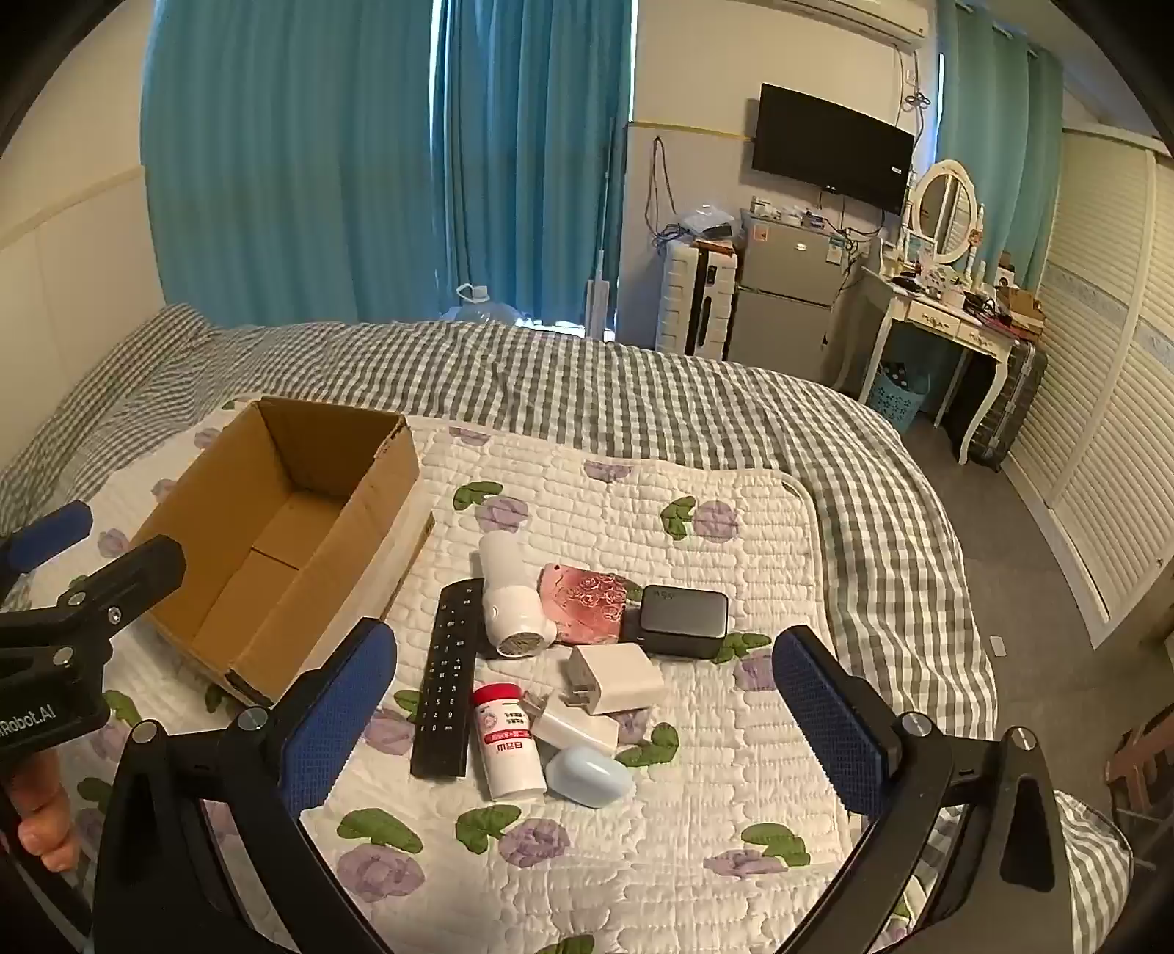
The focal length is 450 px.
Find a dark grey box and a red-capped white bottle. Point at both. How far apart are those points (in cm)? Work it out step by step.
Dark grey box: at (682, 620), depth ≈ 31.1 cm
Red-capped white bottle: at (505, 742), depth ≈ 24.1 cm
Difference in the image plane ≈ 13.2 cm
Depth difference = 31.1 − 24.1 = 7.0 cm
Distance = √(difference in the image plane² + depth difference²) = √(13.2² + 7.0²) = 14.9 cm
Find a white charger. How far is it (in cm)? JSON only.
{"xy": [615, 678], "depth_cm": 27.6}
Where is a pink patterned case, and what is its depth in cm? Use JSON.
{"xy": [583, 591], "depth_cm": 35.0}
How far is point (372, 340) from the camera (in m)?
0.578
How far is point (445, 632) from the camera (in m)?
0.297
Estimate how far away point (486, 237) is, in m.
2.011
